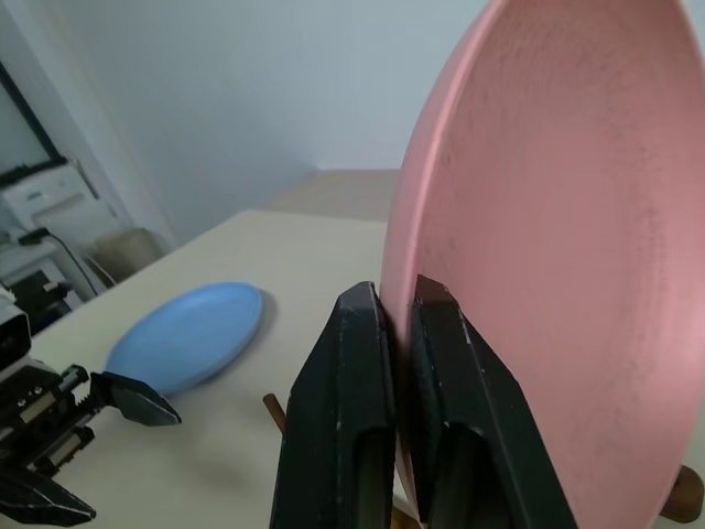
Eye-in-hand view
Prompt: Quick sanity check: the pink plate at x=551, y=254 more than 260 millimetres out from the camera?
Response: no

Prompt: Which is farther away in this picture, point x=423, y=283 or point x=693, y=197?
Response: Point x=693, y=197 is the more distant one.

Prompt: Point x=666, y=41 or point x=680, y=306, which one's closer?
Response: Should be point x=666, y=41.

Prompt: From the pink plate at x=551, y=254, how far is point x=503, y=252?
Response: Best guess: 29 millimetres.

